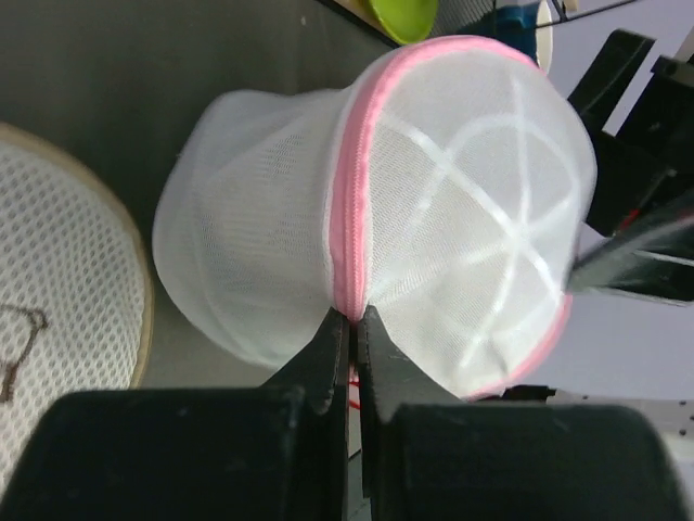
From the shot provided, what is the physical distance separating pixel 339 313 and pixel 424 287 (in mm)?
36

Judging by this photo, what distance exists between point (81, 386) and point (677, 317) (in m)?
0.873

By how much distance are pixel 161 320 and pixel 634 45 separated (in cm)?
30.2

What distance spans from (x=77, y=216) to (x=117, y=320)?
53 millimetres

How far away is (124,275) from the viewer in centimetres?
21.5

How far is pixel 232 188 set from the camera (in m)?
0.143

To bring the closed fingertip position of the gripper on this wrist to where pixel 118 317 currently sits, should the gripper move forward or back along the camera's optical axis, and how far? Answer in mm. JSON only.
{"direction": "forward", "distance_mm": 60}

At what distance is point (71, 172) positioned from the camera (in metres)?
0.193

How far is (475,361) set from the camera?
175 millimetres

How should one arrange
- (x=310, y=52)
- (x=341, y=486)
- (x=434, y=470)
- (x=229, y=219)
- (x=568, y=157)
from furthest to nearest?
(x=310, y=52)
(x=568, y=157)
(x=229, y=219)
(x=341, y=486)
(x=434, y=470)

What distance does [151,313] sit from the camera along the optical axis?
0.746ft

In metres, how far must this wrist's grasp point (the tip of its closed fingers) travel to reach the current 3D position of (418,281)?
0.025

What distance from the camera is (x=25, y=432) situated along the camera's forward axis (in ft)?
0.570

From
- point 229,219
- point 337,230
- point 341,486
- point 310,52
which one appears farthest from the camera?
point 310,52

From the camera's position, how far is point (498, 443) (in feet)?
0.102

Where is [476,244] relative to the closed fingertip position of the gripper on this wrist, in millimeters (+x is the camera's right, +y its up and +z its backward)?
(44, 25, -6)

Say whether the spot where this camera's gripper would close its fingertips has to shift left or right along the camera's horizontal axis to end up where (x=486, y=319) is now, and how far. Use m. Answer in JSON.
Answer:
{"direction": "right", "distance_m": 0.052}

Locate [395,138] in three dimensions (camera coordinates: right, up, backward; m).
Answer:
(0.014, 0.039, -0.135)

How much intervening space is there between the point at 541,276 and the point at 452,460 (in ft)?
0.527

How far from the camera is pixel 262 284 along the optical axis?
0.142 meters

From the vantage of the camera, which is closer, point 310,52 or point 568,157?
point 568,157

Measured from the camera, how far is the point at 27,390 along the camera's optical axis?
17.4cm

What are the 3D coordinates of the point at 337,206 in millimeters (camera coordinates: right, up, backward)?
(-4, 16, -121)

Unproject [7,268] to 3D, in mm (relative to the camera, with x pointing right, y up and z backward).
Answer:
(-140, -3, -170)

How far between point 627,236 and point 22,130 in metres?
0.275

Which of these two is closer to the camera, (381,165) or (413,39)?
(381,165)

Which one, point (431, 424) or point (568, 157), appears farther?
point (568, 157)
